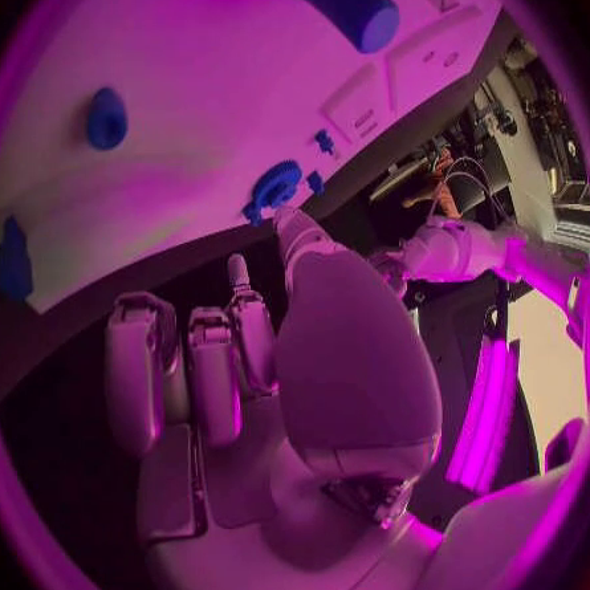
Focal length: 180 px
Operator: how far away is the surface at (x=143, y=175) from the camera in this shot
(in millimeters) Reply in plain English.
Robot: It's roughly 69 millimetres from the lens.
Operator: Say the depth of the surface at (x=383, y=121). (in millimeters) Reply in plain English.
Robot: 168 millimetres, roughly.
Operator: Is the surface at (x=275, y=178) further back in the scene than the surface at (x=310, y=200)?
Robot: No.
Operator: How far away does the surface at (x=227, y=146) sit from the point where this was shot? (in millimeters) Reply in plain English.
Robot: The camera is 98 millimetres from the surface at (x=227, y=146).
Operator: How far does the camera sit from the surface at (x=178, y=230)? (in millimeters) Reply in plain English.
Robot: Close to 144 millimetres.
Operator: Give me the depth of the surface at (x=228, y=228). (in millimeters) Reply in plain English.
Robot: 230 millimetres from the camera.
